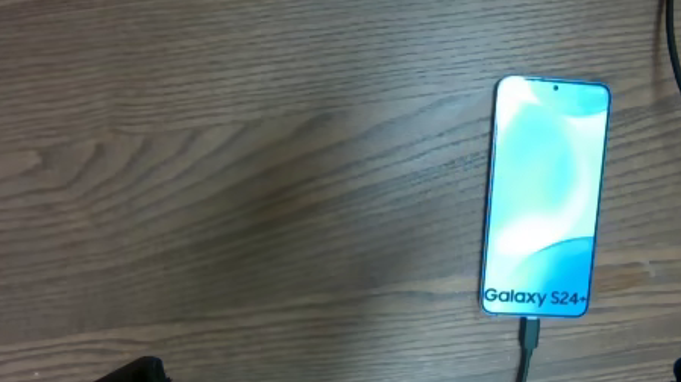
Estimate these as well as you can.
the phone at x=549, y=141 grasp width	2.9 in.
